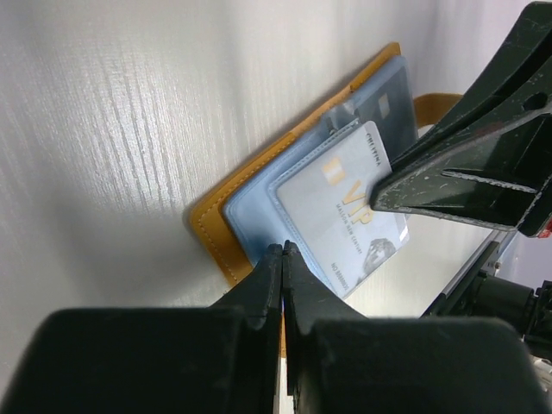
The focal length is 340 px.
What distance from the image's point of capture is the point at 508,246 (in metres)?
0.572

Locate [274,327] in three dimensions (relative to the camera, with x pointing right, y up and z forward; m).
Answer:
(-0.001, -0.023, 0.065)

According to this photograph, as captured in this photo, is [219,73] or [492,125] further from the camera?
[492,125]

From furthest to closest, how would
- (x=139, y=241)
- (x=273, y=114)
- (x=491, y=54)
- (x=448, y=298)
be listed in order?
(x=448, y=298) → (x=491, y=54) → (x=273, y=114) → (x=139, y=241)

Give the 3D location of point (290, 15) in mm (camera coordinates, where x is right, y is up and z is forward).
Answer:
(4, 77, 134)

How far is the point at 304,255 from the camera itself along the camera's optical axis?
16.0 centimetres

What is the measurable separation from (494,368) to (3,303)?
0.360 feet

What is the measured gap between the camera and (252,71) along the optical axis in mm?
127

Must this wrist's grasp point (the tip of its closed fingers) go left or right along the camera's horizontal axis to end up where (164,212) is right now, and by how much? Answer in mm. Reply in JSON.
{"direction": "left", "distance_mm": 41}

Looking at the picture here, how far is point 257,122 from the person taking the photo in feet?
0.442

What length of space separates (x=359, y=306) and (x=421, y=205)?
0.322ft

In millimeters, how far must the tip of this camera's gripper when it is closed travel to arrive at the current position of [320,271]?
31

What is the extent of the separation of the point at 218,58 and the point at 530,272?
78.6cm

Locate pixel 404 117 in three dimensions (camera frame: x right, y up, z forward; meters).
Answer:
(0.072, 0.052, 0.196)

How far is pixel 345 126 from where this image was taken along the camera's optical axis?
0.513ft

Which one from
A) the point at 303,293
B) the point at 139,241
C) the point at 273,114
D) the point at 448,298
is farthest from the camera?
the point at 448,298

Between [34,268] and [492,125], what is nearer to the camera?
[34,268]

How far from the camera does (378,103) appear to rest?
6.84 inches

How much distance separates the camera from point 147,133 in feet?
0.344

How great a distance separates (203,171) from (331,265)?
8.6 centimetres

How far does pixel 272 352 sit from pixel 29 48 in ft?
0.293

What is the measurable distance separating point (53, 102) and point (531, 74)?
0.622 feet

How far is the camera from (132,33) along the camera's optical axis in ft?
0.312

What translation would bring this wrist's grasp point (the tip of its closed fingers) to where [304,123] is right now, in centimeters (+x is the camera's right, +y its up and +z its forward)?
(1.0, 5.7, 0.1)

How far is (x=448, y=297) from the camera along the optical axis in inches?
15.15

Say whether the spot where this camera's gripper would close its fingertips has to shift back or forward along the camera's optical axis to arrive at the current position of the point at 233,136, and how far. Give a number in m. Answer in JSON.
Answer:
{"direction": "back", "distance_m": 0.021}

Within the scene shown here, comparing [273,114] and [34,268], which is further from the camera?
[273,114]
